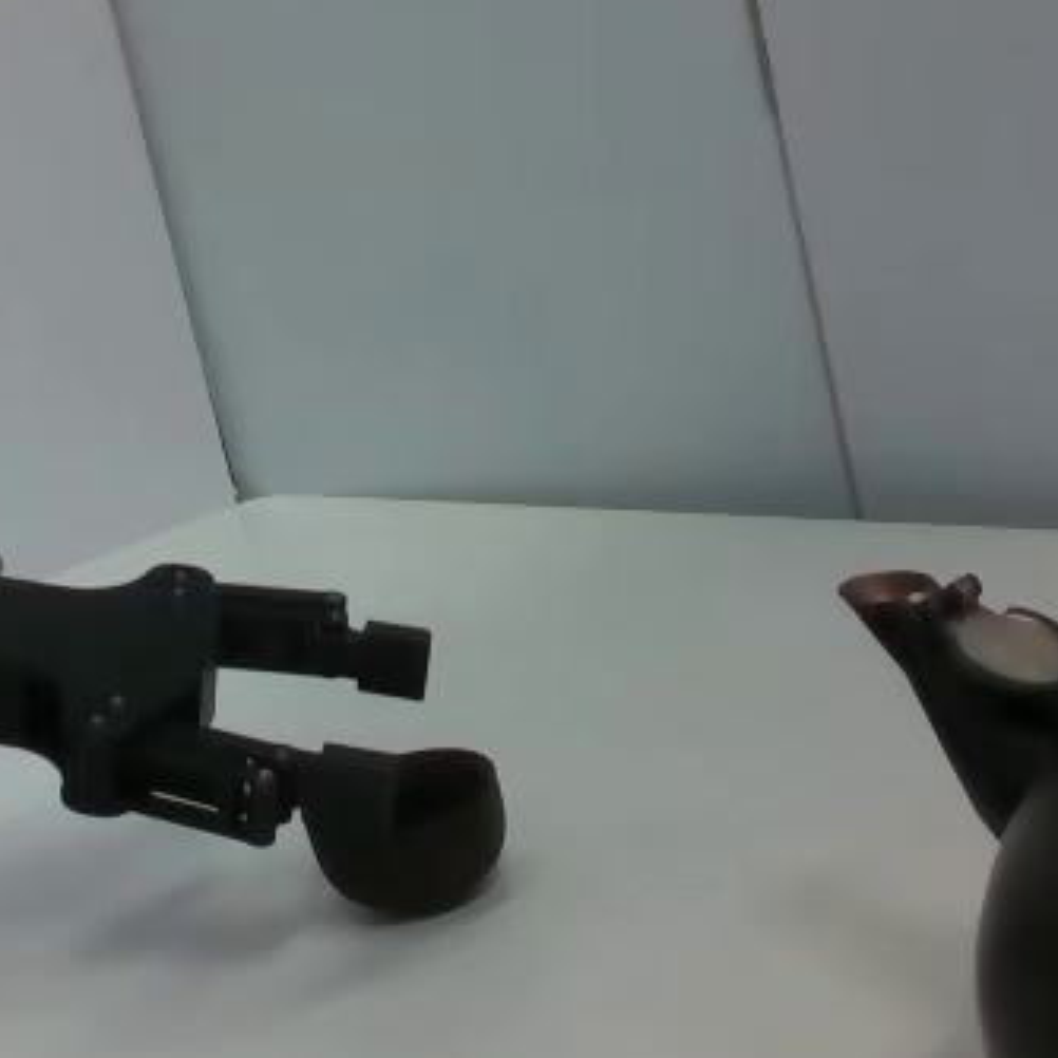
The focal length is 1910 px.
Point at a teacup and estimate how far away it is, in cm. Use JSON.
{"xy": [400, 822], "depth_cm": 46.2}
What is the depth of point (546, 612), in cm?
70.4
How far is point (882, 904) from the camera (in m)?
0.429
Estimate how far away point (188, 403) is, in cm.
102.4
